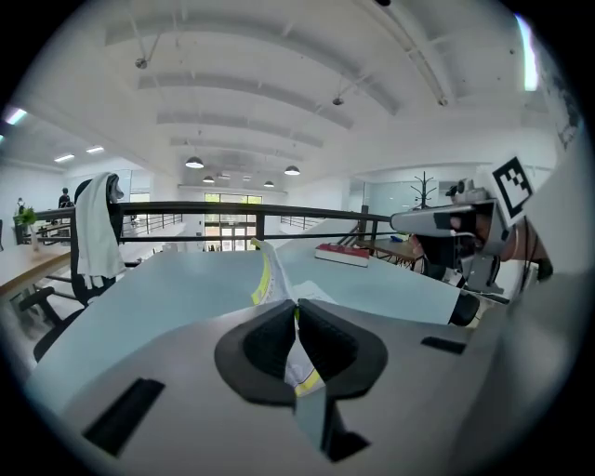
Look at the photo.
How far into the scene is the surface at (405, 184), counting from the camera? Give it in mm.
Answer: 3622 mm
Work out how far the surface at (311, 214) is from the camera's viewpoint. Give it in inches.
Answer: 44.7 in
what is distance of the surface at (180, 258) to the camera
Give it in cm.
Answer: 54.9 cm
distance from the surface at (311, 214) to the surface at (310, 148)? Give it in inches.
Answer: 194.5 in
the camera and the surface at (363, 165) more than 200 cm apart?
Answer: yes
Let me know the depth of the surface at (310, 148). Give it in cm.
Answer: 490.5 cm
